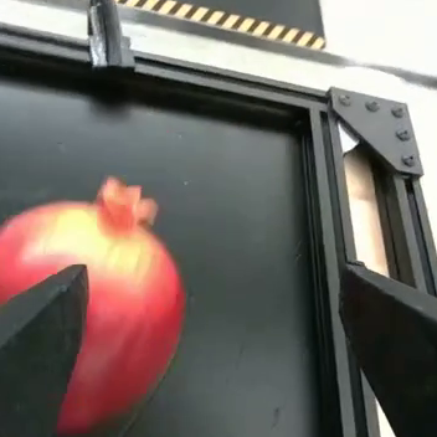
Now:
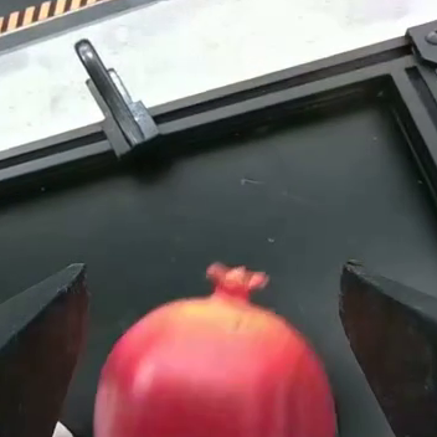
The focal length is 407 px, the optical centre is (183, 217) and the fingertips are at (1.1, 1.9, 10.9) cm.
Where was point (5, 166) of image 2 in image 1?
[2, 35]
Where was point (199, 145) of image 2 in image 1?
[155, 99]
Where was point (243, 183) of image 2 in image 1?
[178, 137]
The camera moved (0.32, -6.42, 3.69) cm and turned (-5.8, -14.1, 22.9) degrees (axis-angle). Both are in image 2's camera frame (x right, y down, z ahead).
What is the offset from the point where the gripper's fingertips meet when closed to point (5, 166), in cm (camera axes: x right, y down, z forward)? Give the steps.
In image 1: (2, 35)
Lens distortion: small
Corrected for the turn = (2, 35) rotated by (5.8, 14.1, -22.9) degrees = (46, 67)
Disparity in y = 67 - 166 = -99 px
Pixels from centre = 67 - 217 = -150 px
Depth = (focal length · move down - pixels from centre · move ahead) / disparity = (407 · (-6.42) - (-150) · 3.69) / (-99) = (-2612.94 - (-553.5)) / (-99) = -2059.44 / (-99) = 20.8 cm
Right of the camera = (x - centre x) · depth / focal length = (5 - 183) · 20.8 / 407 = -9.1 cm
Down from the camera = (y - centre y) · depth / focal length = (166 - 217) · 20.8 / 407 = -2.6 cm
Offset = (right, down, depth) - fingertips = (-9.1, -2.6, 20.8) - (1.1, 1.9, 10.9) = (-10.2, -4.5, 9.9) cm
Is that point where the fingertips would close? no
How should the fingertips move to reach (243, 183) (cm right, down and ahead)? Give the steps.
In image 1: (178, 137)
Lens distortion: small
Corrected for the turn = (178, 137) rotated by (5.8, 14.1, -22.9) degrees = (237, 81)
Disparity in y = 81 - 183 = -102 px
Pixels from centre = 81 - 217 = -136 px
Depth = (focal length · move down - pixels from centre · move ahead) / disparity = (407 · (-6.42) - (-136) · 3.69) / (-102) = (-2612.94 - (-501.84)) / (-102) = -2111.1 / (-102) = 20.7 cm
Right of the camera = (x - centre x) · depth / focal length = (243 - 183) · 20.7 / 407 = 3.1 cm
Down from the camera = (y - centre y) · depth / focal length = (183 - 217) · 20.7 / 407 = -1.7 cm
Offset = (right, down, depth) - fingertips = (3.1, -1.7, 20.7) - (1.1, 1.9, 10.9) = (2.0, -3.6, 9.8) cm
Is that point where the fingertips would close? no
